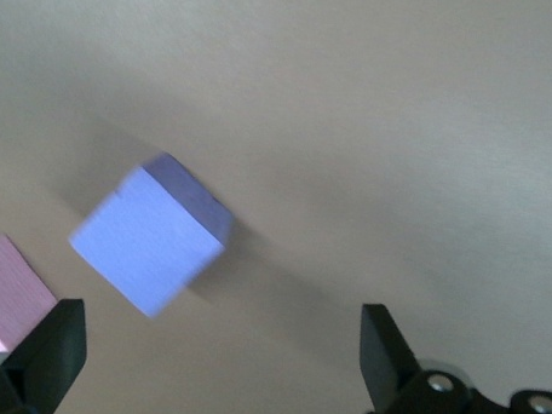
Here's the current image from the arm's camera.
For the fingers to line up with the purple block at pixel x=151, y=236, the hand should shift 0.043m to the left.
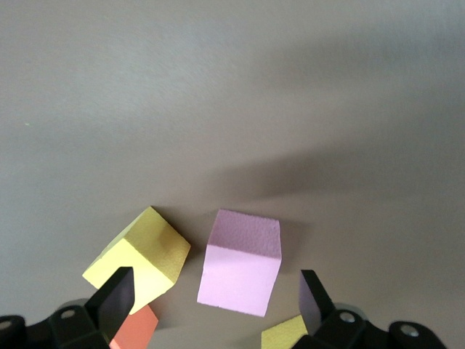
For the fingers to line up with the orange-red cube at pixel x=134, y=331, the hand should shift 0.096m to the left.
